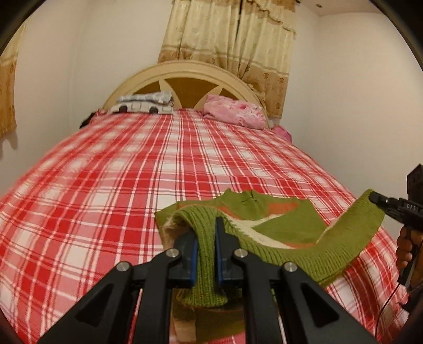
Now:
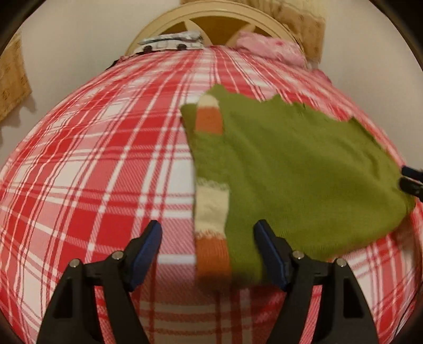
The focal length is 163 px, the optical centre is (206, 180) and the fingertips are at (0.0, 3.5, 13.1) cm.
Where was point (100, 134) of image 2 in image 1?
[95, 225]
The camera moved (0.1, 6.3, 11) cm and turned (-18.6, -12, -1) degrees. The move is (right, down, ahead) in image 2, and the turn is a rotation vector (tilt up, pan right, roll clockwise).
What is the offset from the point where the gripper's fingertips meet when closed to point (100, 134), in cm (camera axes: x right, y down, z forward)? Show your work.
In image 1: (95, 225)
Lens distortion: too large to triangulate
Depth: about 20.4 cm
Right of the camera: about -16.3 cm
Down from the camera: about -7.1 cm
Offset = (right, down, depth) - fingertips = (-16.3, -7.1, 20.4) - (0.0, 3.5, 13.1) = (-16.3, -10.6, 7.3) cm
Between the fingers? no
